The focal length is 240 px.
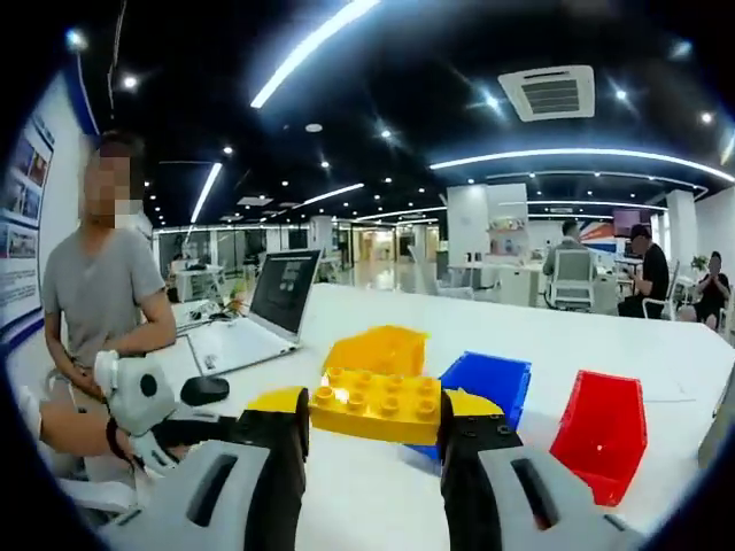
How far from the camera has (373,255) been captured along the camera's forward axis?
494.0cm

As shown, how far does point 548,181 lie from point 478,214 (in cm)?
196.2

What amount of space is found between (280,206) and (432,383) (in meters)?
5.838

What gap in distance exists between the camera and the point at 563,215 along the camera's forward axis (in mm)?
4216

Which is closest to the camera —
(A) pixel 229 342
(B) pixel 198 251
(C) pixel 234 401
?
(C) pixel 234 401

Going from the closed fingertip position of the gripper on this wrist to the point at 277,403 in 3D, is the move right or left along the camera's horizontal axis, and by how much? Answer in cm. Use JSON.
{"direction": "left", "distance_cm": 5.1}

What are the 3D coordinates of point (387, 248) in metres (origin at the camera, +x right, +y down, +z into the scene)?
(0.292, -0.600, 4.896)

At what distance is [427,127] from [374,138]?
78.7 centimetres

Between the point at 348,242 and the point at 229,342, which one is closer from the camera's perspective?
the point at 229,342

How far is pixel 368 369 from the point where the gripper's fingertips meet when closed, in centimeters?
24.3

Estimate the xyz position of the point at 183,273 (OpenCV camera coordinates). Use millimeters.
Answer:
(-4068, -90, 4004)

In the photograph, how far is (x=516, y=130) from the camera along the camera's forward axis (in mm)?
2389

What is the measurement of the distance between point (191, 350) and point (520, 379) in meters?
0.729

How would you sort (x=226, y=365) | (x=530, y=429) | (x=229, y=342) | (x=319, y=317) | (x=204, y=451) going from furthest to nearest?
(x=319, y=317) → (x=229, y=342) → (x=226, y=365) → (x=530, y=429) → (x=204, y=451)

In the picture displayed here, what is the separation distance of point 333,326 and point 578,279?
2.432 m

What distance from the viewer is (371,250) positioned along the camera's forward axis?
4947 mm

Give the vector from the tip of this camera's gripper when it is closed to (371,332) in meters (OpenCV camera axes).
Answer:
(-0.015, 0.055, 0.355)

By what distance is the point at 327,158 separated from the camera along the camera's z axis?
3.711 metres

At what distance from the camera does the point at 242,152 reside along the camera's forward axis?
121.59 inches

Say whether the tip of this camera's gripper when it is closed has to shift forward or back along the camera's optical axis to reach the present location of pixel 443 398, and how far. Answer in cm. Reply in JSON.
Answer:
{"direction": "back", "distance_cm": 3.1}

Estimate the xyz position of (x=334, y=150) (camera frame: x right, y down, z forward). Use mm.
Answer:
(-614, -2030, 3451)

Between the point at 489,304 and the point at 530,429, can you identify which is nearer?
the point at 530,429

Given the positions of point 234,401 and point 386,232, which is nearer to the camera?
point 234,401

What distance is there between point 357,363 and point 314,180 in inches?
192.35

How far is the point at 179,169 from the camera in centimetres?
298.8

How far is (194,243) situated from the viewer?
479.1 cm

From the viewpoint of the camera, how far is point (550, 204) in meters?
4.322
